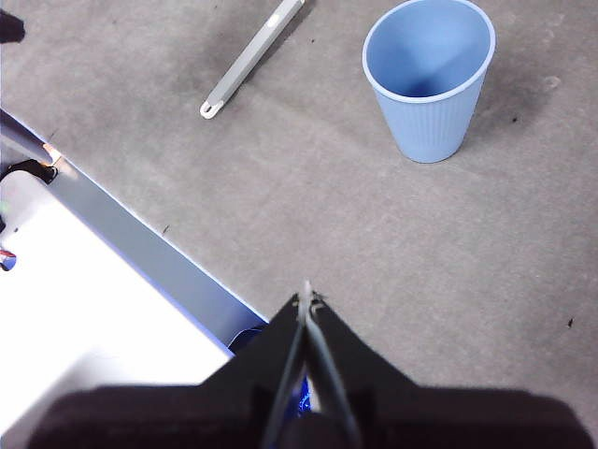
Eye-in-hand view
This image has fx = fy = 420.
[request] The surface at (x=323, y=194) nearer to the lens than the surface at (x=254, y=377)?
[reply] no
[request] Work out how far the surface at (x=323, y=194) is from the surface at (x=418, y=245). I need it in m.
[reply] approx. 0.10 metres
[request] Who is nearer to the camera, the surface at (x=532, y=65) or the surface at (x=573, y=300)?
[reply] the surface at (x=573, y=300)
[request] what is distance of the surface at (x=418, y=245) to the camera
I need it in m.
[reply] approx. 0.34 metres
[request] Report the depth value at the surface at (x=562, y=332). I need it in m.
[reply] approx. 0.29 metres
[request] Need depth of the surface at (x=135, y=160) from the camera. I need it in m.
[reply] approx. 0.46 metres
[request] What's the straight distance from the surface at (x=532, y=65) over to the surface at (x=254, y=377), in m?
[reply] approx. 0.38 metres
